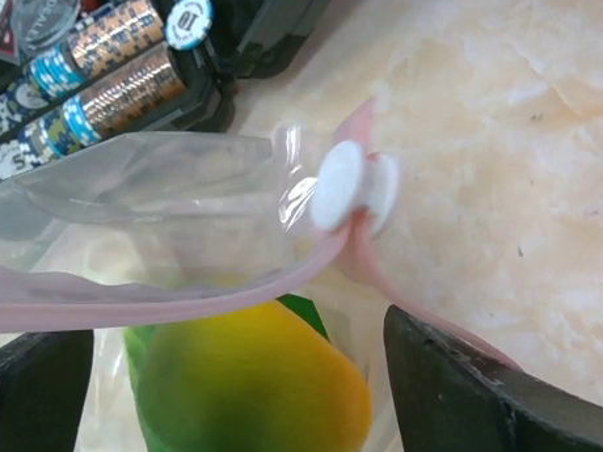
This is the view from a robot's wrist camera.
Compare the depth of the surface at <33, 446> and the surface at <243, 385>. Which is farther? The surface at <243, 385>
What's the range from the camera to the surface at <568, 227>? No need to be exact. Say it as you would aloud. Thirteen inches
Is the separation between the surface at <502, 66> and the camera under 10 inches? No
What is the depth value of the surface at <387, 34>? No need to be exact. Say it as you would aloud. Sixteen inches
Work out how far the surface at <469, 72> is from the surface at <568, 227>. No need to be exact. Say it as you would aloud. Five inches
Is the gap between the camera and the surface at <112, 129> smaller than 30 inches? Yes
